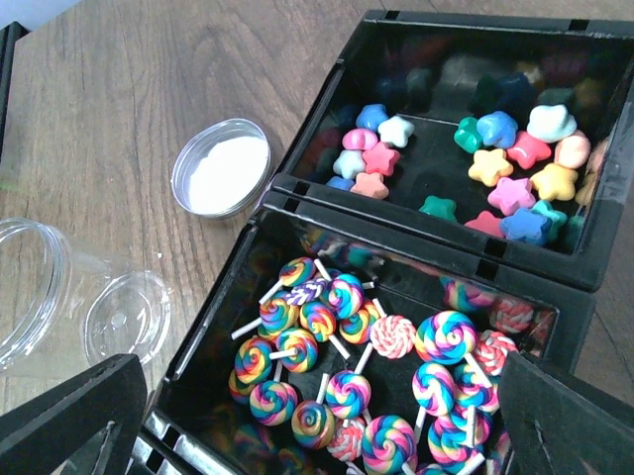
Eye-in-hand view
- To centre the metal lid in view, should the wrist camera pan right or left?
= left
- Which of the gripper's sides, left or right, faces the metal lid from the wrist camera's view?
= left
